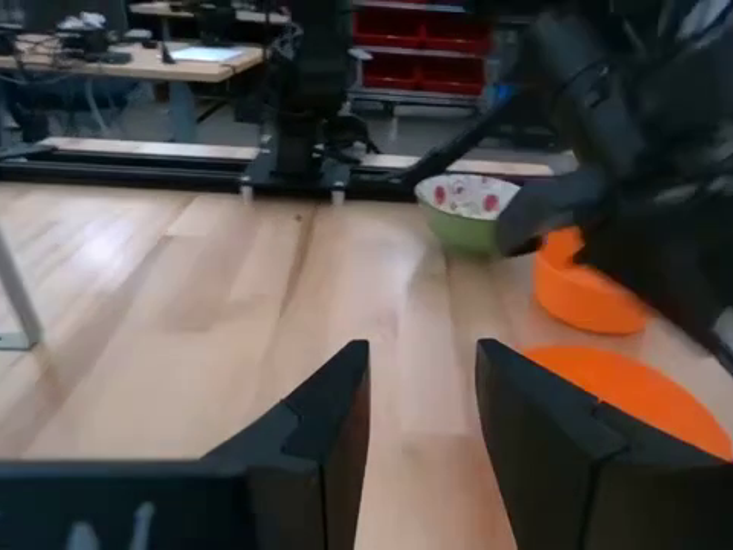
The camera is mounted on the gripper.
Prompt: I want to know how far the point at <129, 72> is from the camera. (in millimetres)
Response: It's 1789 millimetres away.

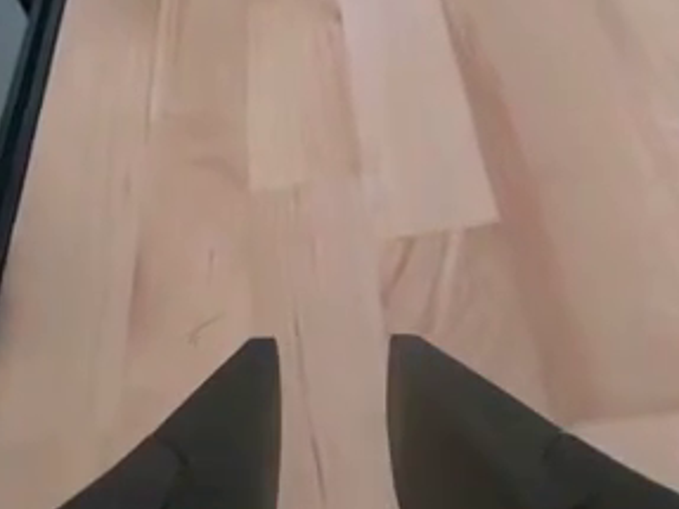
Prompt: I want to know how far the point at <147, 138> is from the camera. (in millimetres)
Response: It's 335 millimetres away.

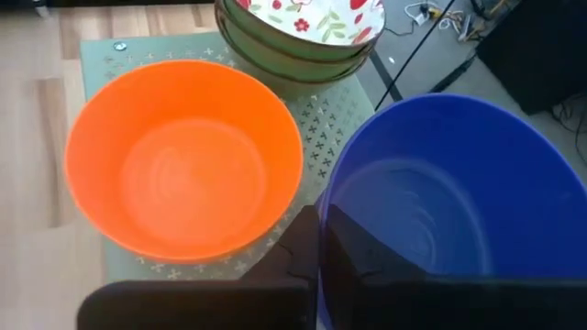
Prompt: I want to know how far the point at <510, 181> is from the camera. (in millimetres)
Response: It's 141 millimetres away.

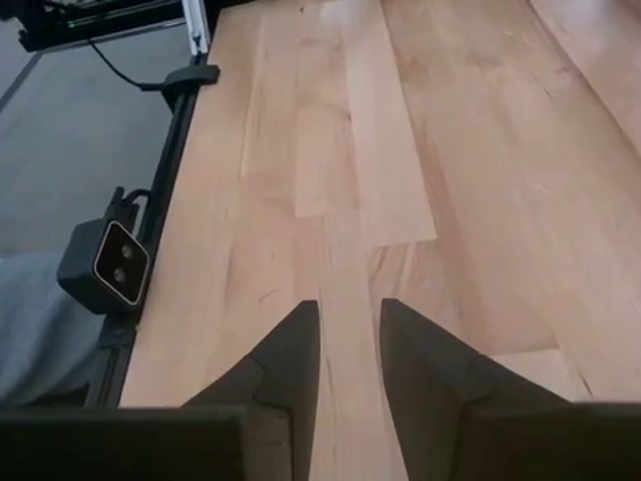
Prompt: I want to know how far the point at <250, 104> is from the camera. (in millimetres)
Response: It's 405 millimetres away.

